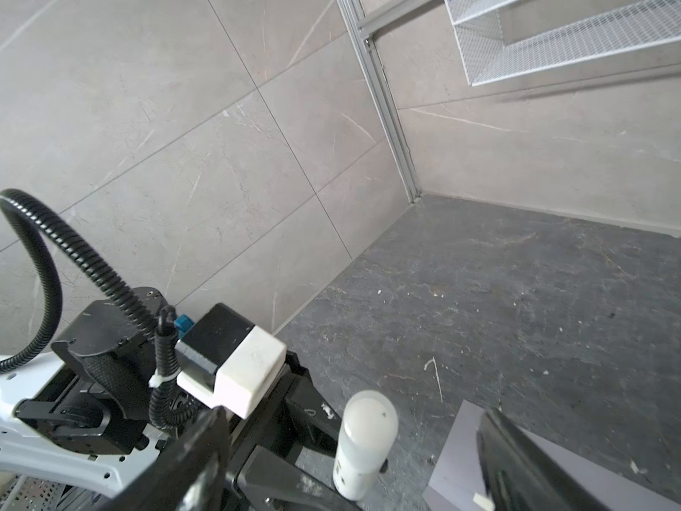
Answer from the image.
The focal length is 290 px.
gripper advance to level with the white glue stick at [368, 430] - 2 centimetres
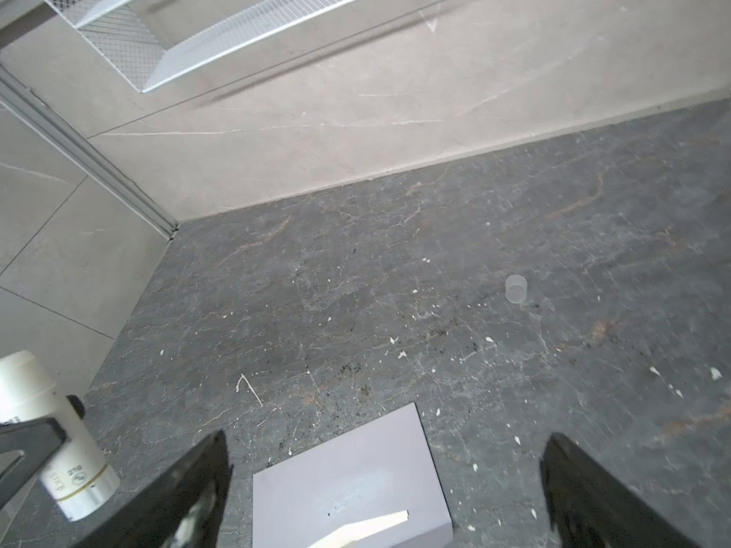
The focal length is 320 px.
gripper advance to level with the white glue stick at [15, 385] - 6 centimetres
